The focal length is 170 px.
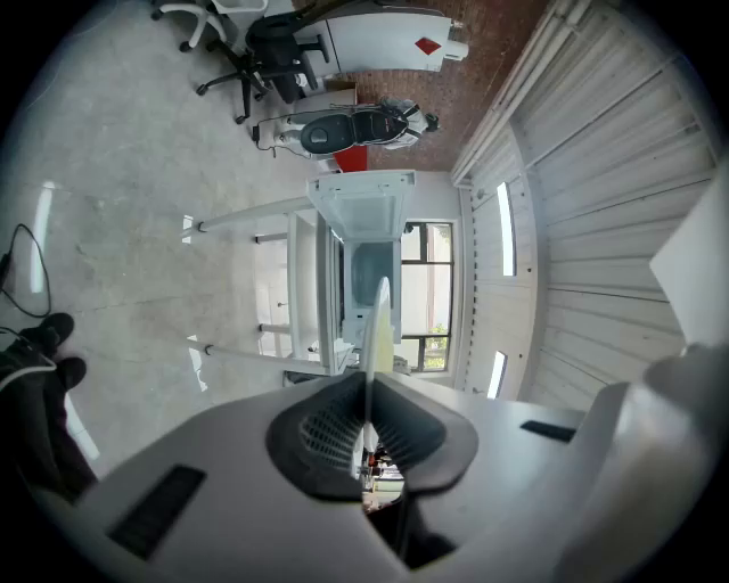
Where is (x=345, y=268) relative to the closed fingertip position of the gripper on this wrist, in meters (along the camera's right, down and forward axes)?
(-0.084, -0.134, 0.531)

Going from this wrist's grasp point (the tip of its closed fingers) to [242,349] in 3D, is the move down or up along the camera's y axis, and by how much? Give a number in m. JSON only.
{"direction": "down", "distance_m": 0.336}

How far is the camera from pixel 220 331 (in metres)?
0.79

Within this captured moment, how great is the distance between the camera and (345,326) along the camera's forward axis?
2.067ft

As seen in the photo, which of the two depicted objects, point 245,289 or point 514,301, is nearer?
point 245,289

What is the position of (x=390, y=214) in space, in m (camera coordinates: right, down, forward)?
(0.063, -0.196, 0.426)

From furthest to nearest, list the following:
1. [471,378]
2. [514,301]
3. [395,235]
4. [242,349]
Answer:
[471,378] → [514,301] → [242,349] → [395,235]

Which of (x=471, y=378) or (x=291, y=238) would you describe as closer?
(x=291, y=238)

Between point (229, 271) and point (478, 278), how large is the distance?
3.57 metres

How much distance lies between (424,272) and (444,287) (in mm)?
543

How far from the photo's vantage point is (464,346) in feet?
10.31

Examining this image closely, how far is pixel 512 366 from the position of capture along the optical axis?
1.83 m

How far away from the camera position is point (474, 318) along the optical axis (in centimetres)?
303.9

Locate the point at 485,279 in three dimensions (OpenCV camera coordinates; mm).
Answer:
(2097, -174, 2652)

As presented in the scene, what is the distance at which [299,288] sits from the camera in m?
0.67

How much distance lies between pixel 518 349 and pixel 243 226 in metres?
3.17

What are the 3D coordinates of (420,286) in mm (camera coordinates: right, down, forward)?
(1134, -64, 3450)

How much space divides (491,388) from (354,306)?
232.7cm

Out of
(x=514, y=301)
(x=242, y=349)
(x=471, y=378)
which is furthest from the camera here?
(x=471, y=378)

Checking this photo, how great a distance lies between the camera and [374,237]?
0.61 meters

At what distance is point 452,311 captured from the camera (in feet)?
11.15

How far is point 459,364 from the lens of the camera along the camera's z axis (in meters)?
3.17

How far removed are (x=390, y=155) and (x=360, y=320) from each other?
3346 mm

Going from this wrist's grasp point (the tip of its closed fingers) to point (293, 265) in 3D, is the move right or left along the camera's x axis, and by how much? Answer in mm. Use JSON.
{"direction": "left", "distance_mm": 292}

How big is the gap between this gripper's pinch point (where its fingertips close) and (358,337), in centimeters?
53.7

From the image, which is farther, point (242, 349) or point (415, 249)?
point (415, 249)

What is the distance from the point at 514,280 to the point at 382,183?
255.8cm
